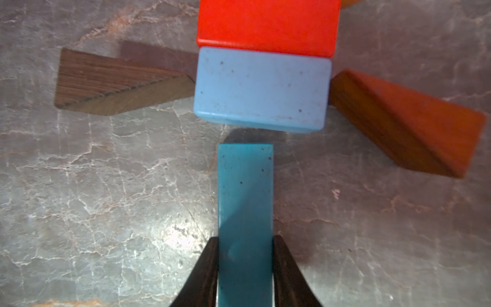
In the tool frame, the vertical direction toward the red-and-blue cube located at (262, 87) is up.
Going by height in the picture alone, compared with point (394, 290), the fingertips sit higher.
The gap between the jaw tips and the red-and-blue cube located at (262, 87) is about 7.9 centimeters.
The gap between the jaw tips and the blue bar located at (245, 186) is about 3.3 centimeters.
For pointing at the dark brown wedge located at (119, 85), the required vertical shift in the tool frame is up.
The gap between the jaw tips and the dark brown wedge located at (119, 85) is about 9.7 centimeters.
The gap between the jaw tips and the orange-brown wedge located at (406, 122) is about 9.4 centimeters.
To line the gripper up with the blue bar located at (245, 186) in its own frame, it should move 0.1 centimeters right and 3.0 centimeters up.
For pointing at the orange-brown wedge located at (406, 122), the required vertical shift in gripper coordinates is up.
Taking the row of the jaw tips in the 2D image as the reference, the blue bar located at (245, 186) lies above it.
